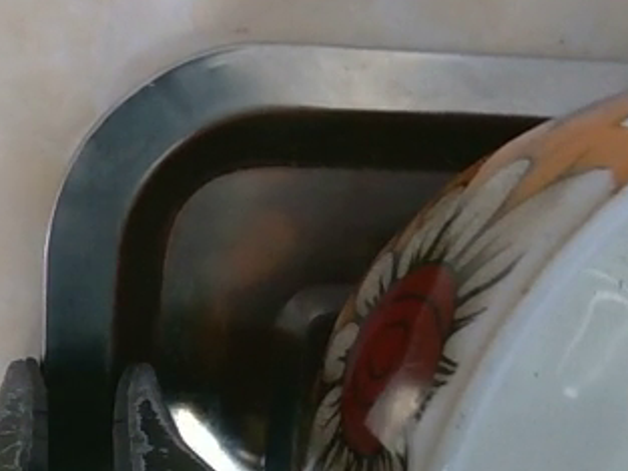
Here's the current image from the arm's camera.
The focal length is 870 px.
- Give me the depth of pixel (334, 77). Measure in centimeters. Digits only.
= 14.4
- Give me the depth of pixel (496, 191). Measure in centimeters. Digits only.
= 11.1
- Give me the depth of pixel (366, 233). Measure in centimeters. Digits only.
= 16.1
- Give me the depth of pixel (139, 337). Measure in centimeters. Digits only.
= 14.6
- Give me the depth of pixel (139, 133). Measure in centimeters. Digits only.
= 13.6
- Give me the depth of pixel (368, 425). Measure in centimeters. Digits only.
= 10.5
